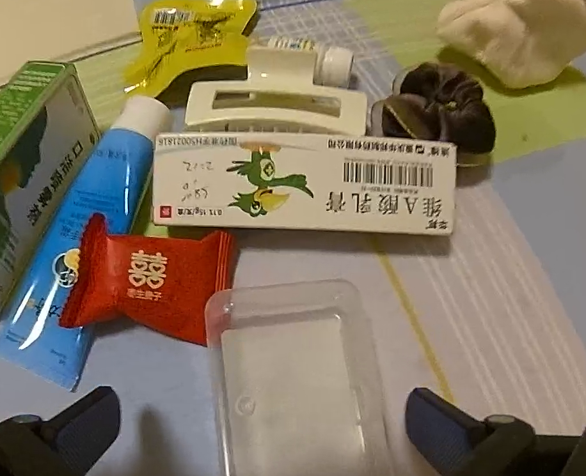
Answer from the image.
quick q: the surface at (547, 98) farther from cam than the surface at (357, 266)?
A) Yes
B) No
A
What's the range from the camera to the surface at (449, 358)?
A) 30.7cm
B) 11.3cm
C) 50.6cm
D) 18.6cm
D
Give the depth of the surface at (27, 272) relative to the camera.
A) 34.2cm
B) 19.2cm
B
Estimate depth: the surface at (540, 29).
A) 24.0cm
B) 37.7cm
A
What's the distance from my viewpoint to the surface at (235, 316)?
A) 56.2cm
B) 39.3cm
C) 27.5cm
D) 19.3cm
D
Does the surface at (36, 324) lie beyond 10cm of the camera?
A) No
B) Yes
B
